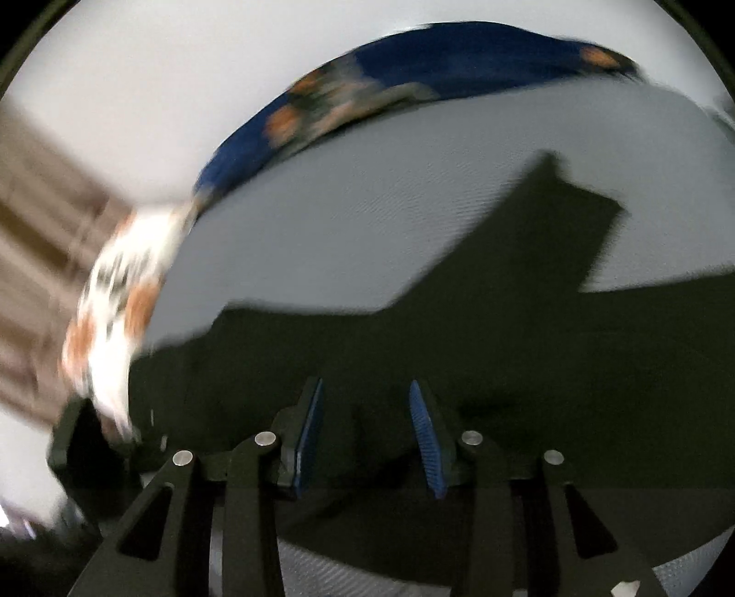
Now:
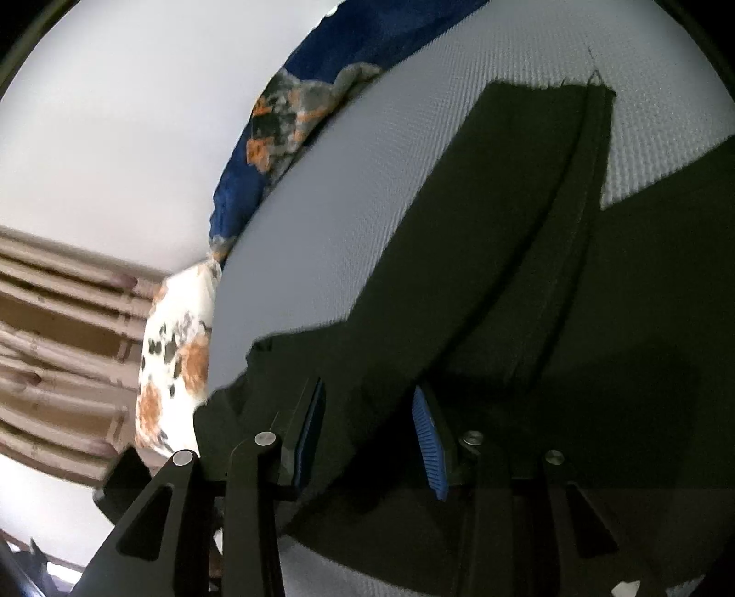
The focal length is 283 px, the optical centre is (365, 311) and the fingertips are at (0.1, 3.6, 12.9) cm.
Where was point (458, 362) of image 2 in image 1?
[462, 367]
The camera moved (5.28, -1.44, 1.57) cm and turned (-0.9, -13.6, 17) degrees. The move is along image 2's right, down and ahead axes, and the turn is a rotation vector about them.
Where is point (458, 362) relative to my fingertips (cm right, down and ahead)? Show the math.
In image 1: (462, 367)
Lens distortion: small
Without the rotation = (462, 367) rotated by (0.9, 13.6, -17) degrees = (558, 324)
Disparity in x = 558 − 458 = 100 px
Pixels from centre = 558 − 365 = 193 px
Depth = (focal length × move right − pixels from centre × move ahead) ÷ disparity = (283 × 5.28 − 193 × 1.57) ÷ 100 = (1494.24 − 303.01) ÷ 100 = 1191.23 ÷ 100 = 11.9 cm
Right of the camera ≈ 4.1 cm
Down from the camera ≈ 2.3 cm
From the fingertips = (right, down, depth) − fingertips = (4.1, 2.3, 11.9) − (0.1, 3.6, 12.9) = (4.0, -1.3, -1.0) cm
Is that point where the fingertips would close? maybe
